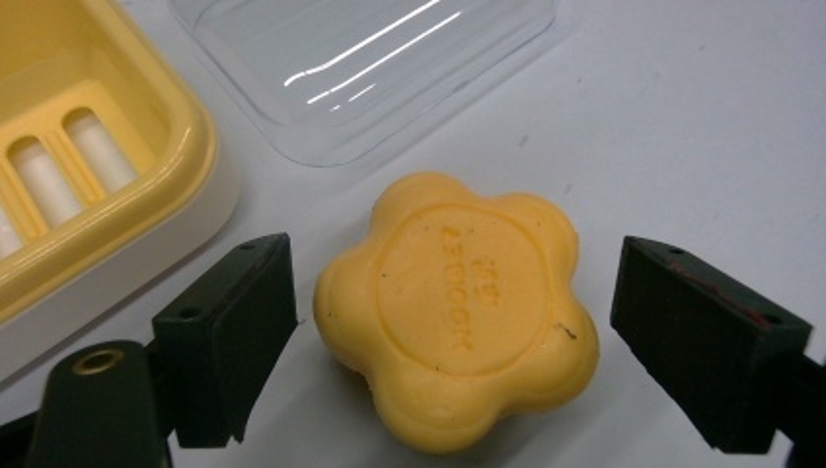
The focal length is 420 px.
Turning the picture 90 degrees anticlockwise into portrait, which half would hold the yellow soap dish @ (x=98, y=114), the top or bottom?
bottom

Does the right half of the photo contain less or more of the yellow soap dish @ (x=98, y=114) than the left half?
less

